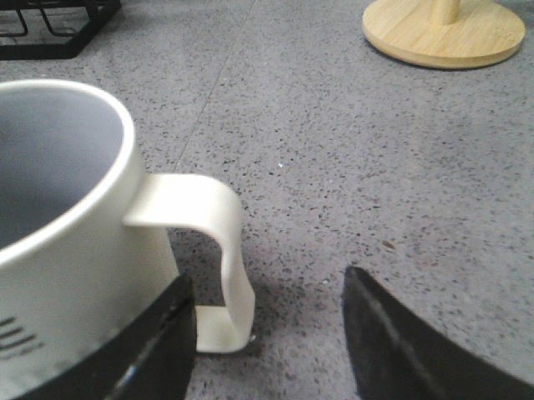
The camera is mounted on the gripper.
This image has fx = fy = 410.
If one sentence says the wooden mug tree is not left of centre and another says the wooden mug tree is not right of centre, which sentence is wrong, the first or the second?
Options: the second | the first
the second
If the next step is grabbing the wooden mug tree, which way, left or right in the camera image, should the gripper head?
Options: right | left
right
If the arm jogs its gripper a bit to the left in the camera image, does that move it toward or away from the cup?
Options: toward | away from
toward
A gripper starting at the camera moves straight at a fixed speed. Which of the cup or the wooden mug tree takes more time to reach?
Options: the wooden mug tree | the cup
the wooden mug tree
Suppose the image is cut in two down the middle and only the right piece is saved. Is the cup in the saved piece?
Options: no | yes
no
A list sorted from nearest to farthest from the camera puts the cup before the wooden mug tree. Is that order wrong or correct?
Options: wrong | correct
correct
